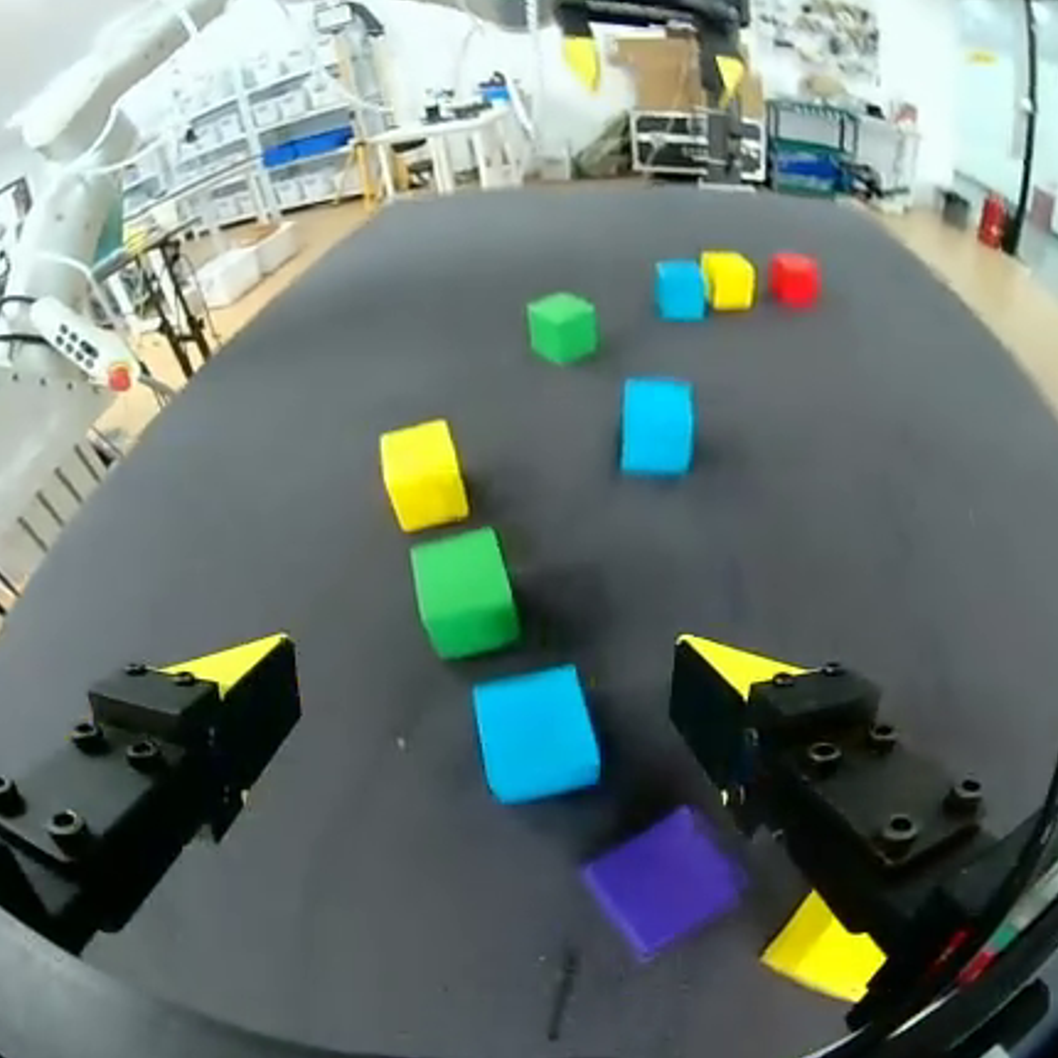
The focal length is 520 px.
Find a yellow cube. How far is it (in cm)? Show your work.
Location: (424, 481)
Edges: (410, 429), (434, 524)
Size in the image = sqrt((434 - 410)^2 + (524 - 429)^2) = 98 px
Actual size: about 4.2 cm
Depth = focal length * actual size / size in the image = 520 * 4.2 / 98 = 22.3 cm
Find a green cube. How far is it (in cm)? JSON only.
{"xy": [463, 579], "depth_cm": 16.4}
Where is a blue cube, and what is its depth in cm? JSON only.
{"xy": [532, 719], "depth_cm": 12.7}
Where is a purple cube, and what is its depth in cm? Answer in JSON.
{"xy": [665, 884], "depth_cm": 8.7}
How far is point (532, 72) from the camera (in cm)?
320.2
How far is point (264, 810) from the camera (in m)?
0.134
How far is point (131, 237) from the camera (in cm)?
110.2
